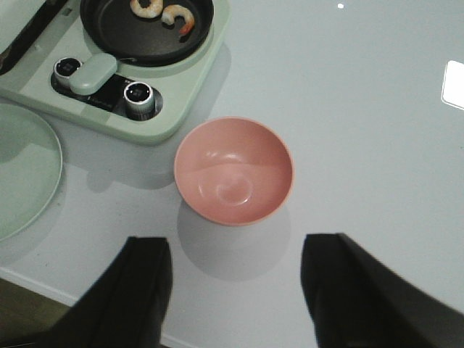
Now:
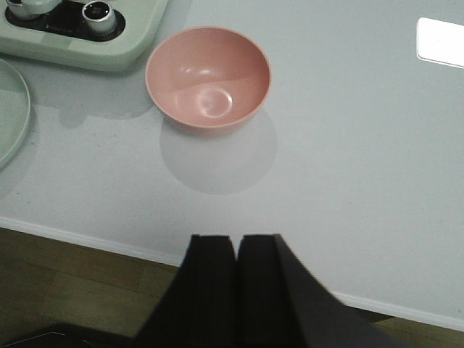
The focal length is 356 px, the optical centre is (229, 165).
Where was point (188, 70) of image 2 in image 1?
[213, 154]
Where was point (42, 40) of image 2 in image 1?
[82, 112]
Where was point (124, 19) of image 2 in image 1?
[162, 99]
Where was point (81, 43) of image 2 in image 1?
[118, 119]
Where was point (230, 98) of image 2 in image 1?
[249, 185]
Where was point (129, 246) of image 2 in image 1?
hidden
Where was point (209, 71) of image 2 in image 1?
[233, 156]
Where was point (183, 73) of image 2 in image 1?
[209, 157]
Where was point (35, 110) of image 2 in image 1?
[65, 169]
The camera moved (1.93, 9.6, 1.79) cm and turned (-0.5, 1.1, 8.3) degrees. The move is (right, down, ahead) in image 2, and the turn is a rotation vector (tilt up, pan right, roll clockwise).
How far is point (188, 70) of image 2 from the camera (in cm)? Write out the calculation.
In image 1: (213, 154)
Lens distortion: small
Without the rotation = (213, 154) rotated by (0.5, -1.1, -8.3) degrees = (205, 154)
Disparity in y = 154 − 70 = 84 px
Pixels from centre = 154 − 165 = -11 px
Depth = (focal length × move down − pixels from centre × move ahead) / disparity = (356 × 9.6 − (-11) × 1.79) / 84 = (3417.6 − (-19.69)) / 84 = 3437.29 / 84 = 40.9 cm
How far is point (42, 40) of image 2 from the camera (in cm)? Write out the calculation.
In image 1: (82, 112)
Lens distortion: small
Without the rotation = (82, 112) rotated by (0.5, -1.1, -8.3) degrees = (67, 131)
Disparity in y = 131 − 40 = 91 px
Pixels from centre = 131 − 165 = -34 px
Depth = (focal length × move down − pixels from centre × move ahead) / disparity = (356 × 9.6 − (-34) × 1.79) / 91 = (3417.6 − (-60.86)) / 91 = 3478.46 / 91 = 38.2 cm
